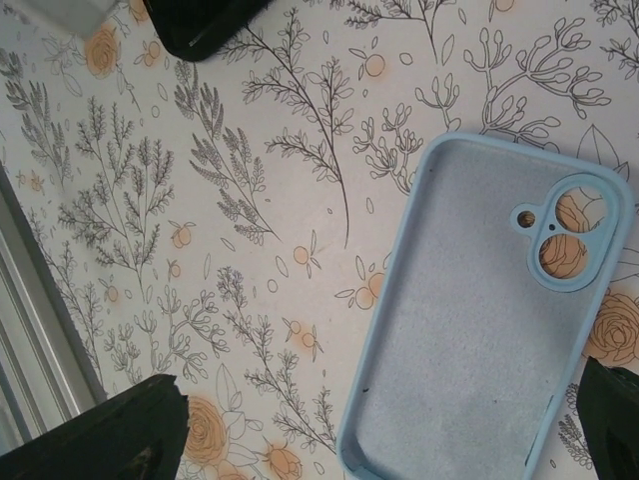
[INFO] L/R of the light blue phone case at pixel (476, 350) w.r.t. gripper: right
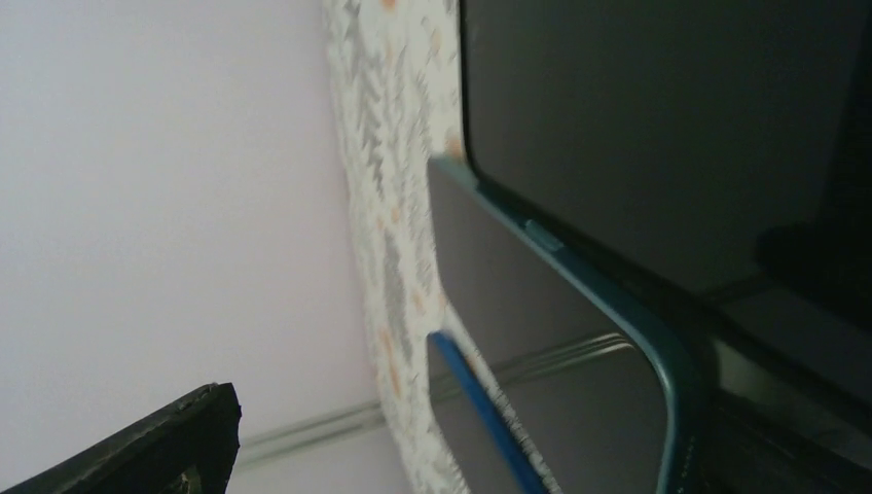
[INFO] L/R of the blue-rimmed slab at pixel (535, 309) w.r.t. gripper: right
